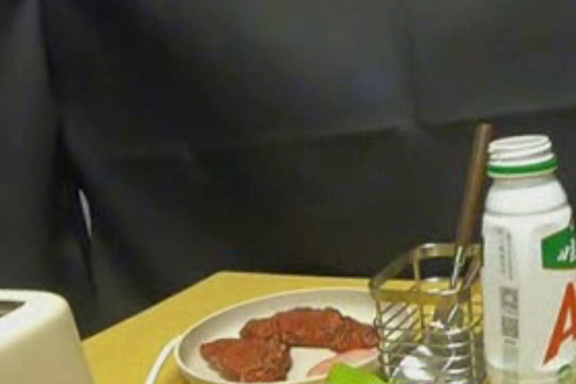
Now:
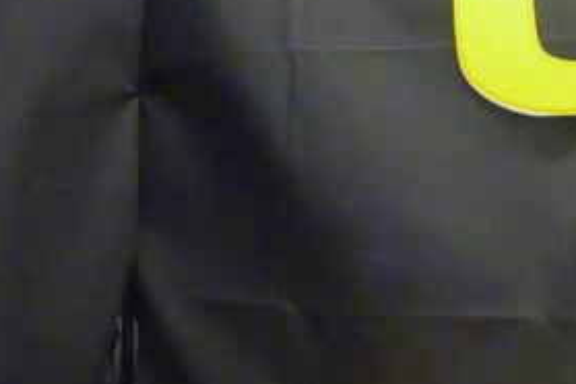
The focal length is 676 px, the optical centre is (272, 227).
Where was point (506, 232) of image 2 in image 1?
[368, 47]
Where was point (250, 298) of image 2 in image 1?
[161, 153]
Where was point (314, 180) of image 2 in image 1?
[186, 30]
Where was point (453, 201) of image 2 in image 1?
[311, 25]
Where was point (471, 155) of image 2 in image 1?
out of view
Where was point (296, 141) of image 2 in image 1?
out of view
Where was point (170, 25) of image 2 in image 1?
out of view
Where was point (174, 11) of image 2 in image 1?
out of view
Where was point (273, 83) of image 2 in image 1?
out of view
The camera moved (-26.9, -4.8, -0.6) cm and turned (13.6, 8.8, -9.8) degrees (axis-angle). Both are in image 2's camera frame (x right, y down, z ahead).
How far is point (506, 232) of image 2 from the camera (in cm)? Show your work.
Same point in image 1: (368, 47)
Lens distortion: too large to triangulate
Depth by eye ≈ 78.4 cm
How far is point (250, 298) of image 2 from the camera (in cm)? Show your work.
Same point in image 1: (161, 153)
Lens distortion: too large to triangulate
Depth by eye ≈ 92.2 cm
